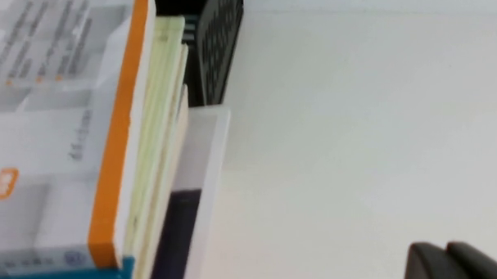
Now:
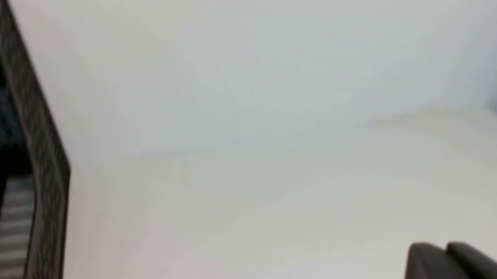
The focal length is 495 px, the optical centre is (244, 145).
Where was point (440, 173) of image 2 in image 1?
out of view
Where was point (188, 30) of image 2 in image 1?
out of view
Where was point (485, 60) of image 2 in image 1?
out of view
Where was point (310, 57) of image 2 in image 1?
out of view
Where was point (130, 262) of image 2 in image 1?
[297, 93]
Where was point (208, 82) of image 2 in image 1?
out of view
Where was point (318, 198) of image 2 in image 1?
out of view
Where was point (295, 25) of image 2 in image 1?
out of view
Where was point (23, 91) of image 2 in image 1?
out of view
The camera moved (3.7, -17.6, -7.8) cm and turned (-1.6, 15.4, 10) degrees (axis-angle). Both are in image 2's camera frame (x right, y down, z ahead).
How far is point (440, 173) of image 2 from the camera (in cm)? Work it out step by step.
In image 1: out of view, so can't triangulate
Depth by eye ≈ 62.4 cm
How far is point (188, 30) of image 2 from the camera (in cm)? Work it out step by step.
In image 1: out of view, so can't triangulate
Depth by eye ≈ 54.7 cm
